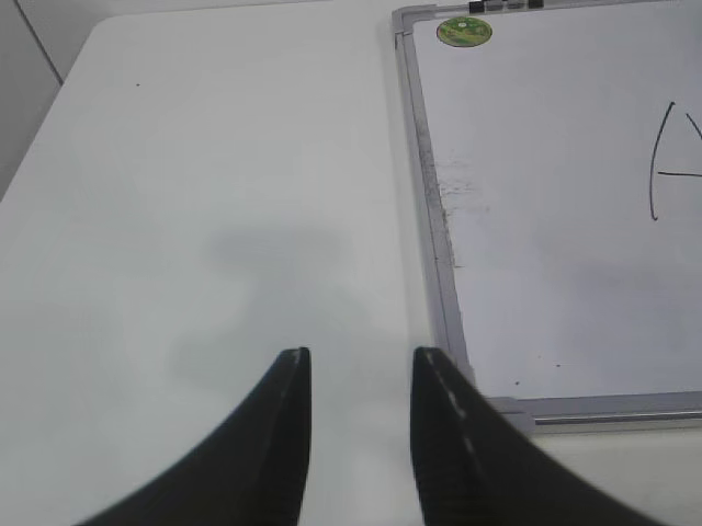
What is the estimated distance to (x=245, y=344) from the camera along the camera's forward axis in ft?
1.146

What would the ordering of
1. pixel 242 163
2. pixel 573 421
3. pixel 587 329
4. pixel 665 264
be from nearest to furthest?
pixel 573 421, pixel 587 329, pixel 665 264, pixel 242 163

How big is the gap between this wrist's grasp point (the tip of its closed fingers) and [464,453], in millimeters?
45

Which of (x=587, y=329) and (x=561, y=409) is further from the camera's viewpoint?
(x=587, y=329)

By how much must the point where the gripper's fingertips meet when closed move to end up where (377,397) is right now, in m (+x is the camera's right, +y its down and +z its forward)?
(0.013, 0.055, 0.202)

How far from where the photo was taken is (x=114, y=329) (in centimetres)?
36.3

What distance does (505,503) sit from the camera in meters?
0.065

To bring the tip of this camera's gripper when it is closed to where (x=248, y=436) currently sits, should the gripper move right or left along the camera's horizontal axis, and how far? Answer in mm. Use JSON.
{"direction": "left", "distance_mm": 18}

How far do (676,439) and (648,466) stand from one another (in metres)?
0.024

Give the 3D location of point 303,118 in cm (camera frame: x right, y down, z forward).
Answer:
(-4.3, -11.4, 48.8)

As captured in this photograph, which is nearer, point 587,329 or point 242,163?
point 587,329

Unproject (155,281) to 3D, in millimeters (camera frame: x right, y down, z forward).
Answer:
(-140, 26, 386)

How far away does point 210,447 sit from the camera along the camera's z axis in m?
0.079

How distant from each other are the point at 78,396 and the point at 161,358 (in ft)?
0.171

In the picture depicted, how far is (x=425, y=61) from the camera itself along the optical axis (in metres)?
0.519

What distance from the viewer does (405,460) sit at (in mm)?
298

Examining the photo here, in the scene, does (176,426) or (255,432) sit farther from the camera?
(176,426)

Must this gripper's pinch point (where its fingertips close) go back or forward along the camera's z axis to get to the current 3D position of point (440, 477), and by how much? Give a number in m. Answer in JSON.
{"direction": "back", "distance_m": 0.030}

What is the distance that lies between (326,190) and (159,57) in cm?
26.9

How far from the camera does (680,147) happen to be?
0.425 meters

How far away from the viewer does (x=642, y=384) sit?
1.023 feet

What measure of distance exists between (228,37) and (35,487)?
454 mm

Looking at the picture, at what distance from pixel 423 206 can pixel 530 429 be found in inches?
6.95

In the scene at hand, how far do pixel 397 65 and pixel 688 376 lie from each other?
1.190 ft

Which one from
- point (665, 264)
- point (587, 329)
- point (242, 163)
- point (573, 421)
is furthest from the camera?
point (242, 163)

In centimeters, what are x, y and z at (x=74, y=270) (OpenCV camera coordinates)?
(-20.2, 1.8, 39.6)

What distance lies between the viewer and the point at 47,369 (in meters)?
0.347
